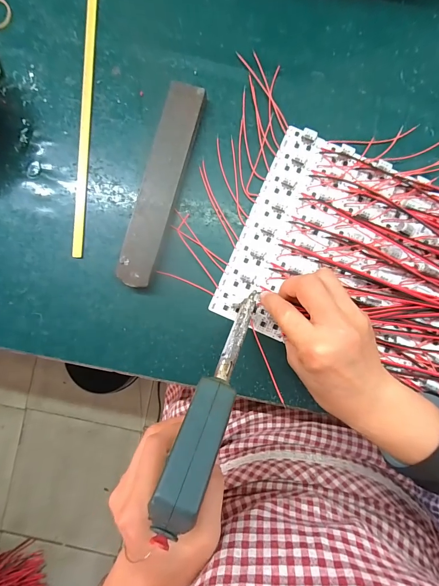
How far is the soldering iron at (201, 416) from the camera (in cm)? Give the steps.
Edge pixels: (259, 292), (160, 534)
True size parallel to the image plane: about 19.0 cm
Size in pixels = sqrt((259 - 160)^2 + (534 - 292)^2) = 261 px
Focal length: about 310 px
Depth = focal length * true size / size in pixels = 310 * 19.0 / 261 = 22.6 cm
